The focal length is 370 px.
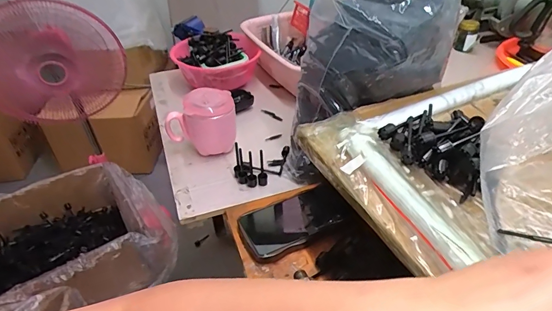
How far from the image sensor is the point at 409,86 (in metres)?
0.479

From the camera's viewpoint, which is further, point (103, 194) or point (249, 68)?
point (103, 194)

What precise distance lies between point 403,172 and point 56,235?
92.7 centimetres

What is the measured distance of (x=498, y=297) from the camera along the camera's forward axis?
172mm

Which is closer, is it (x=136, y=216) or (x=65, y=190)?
(x=136, y=216)

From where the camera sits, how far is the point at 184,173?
1.952 feet

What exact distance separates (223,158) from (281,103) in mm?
194

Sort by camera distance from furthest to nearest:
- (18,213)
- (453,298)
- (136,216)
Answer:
(18,213) → (136,216) → (453,298)

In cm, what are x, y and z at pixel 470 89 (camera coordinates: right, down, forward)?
(24.4, -8.3, 46.1)

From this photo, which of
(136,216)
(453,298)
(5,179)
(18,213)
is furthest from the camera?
(5,179)

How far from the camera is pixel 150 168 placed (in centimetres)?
172.4

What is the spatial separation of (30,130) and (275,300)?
187.5 cm

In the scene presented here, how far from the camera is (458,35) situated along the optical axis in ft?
2.945

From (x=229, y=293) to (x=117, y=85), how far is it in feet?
3.121

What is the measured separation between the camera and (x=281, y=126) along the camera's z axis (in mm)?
699

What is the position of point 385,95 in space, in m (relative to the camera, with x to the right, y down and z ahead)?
(0.143, -0.078, 0.483)

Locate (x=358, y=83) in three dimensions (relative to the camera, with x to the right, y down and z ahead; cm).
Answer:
(10.7, -9.4, 47.6)

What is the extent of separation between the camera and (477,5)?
0.930 metres

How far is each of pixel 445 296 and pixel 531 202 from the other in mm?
204

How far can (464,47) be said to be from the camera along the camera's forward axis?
0.918 m

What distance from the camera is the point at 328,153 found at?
0.396 metres

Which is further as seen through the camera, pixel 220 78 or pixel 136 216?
pixel 136 216

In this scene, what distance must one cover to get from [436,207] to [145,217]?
0.916 metres
